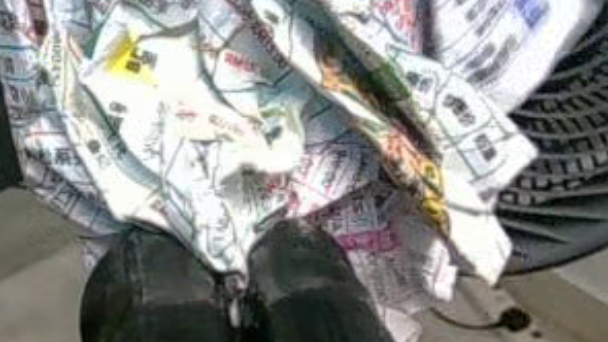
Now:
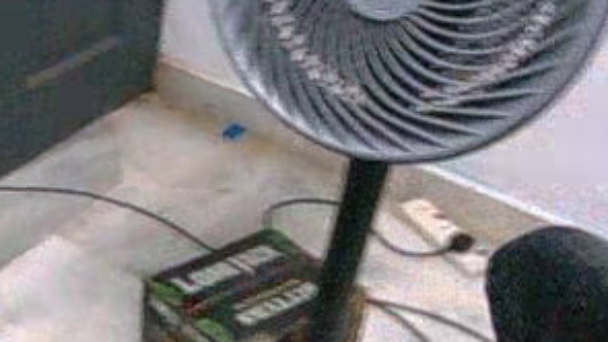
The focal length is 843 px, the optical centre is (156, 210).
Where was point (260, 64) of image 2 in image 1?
hidden
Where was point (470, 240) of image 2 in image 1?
[525, 318]
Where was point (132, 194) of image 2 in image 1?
hidden
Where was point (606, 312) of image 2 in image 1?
on the gripper
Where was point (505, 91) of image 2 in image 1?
[569, 208]
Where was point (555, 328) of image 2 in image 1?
on the gripper
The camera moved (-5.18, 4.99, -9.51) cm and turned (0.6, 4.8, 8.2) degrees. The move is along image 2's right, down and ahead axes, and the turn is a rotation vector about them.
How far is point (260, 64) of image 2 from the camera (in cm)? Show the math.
Same point in image 1: hidden, so can't triangulate
Estimated depth ≈ 58.3 cm
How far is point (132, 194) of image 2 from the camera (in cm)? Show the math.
Same point in image 1: hidden, so can't triangulate
Estimated depth ≈ 136.3 cm
